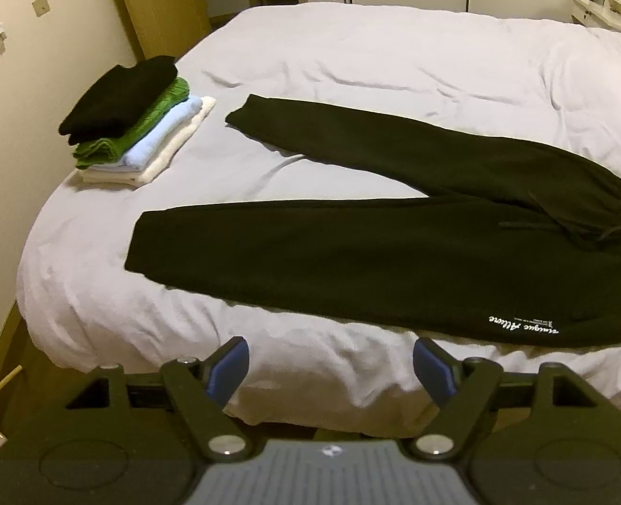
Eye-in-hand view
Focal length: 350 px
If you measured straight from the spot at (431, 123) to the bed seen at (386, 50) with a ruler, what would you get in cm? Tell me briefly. Roughly 37.9 cm.
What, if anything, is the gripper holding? The gripper is not holding anything.
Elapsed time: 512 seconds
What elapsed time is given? 512 seconds
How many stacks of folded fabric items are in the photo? One stack
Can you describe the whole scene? A pair of black pants with white lettering lies spread out on a bed with a pale, wrinkled cover. A neat stack of folded black, green, light blue and white fabric sits near the left edge of the bed. Two dark gripper fingers with blue pads show at the bottom of the view.
